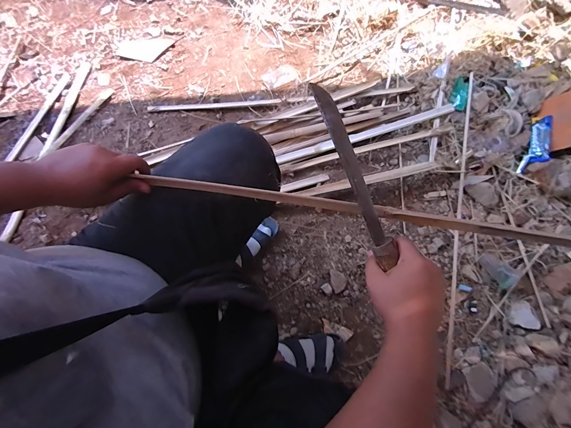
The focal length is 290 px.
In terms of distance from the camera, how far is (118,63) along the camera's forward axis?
100.2 cm

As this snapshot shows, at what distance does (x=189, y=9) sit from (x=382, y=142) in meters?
0.92

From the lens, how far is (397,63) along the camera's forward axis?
101.1 cm

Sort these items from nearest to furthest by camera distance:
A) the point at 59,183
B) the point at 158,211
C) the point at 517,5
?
the point at 59,183 < the point at 158,211 < the point at 517,5

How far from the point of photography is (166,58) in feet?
3.36

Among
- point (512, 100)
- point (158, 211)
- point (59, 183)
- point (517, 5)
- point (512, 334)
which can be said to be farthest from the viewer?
point (517, 5)

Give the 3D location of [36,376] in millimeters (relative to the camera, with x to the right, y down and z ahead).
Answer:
(-175, 114, 201)

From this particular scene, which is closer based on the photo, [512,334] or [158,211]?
[158,211]

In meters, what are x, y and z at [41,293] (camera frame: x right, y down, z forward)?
(-0.201, 0.066, 0.237)

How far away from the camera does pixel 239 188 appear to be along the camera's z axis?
40.4 cm

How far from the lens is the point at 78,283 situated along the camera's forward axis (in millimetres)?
283

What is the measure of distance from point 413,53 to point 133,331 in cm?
116.1

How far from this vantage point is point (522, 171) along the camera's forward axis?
84.8cm

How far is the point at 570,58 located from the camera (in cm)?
100.2

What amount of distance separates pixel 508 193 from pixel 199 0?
130.2 centimetres

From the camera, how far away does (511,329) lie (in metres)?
0.77

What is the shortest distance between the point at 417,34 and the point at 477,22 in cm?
19.8

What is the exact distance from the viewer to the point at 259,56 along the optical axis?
3.412 ft

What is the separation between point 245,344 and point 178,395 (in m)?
0.09

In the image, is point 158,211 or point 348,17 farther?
point 348,17

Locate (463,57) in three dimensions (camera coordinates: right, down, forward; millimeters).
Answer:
(595, -524, 958)

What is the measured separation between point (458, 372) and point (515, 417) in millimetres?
149

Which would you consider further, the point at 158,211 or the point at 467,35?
the point at 467,35
